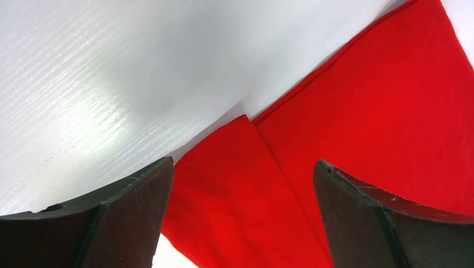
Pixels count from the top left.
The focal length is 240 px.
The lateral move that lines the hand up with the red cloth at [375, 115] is 14 centimeters right.
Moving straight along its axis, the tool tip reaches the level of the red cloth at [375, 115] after 9 centimeters.
